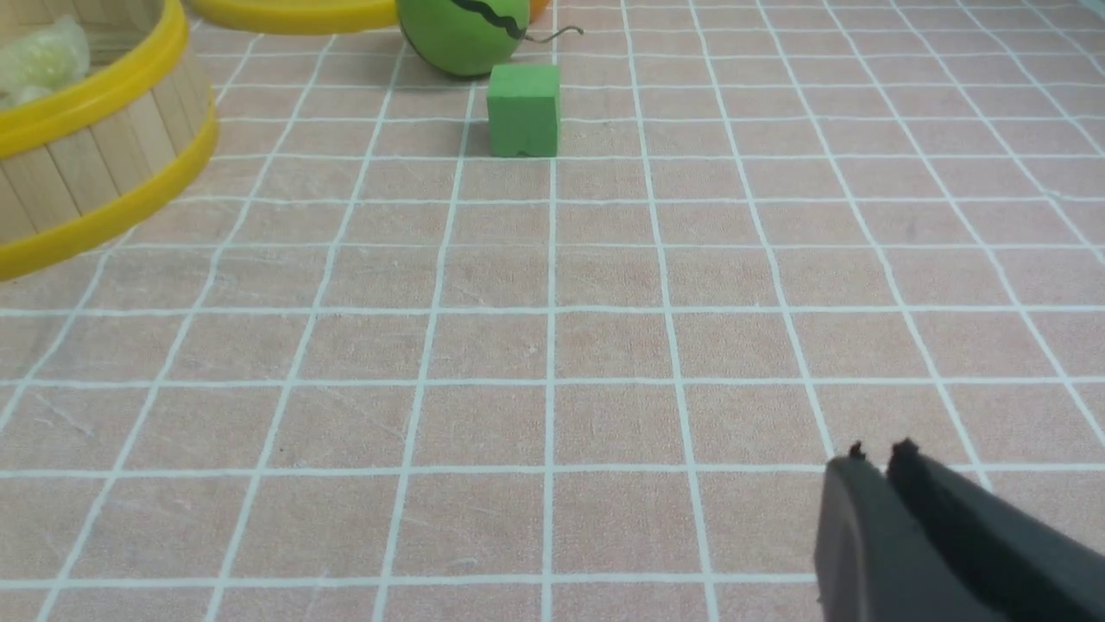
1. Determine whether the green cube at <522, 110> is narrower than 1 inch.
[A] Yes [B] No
[B]
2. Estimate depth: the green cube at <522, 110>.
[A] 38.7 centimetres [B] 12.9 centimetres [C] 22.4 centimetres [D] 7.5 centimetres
[A]
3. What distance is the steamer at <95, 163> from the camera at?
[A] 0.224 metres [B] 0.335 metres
[B]
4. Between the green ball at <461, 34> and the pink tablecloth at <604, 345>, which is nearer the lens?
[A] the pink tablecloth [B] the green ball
[A]
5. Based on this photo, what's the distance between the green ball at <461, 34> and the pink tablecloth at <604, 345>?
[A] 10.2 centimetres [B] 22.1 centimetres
[B]
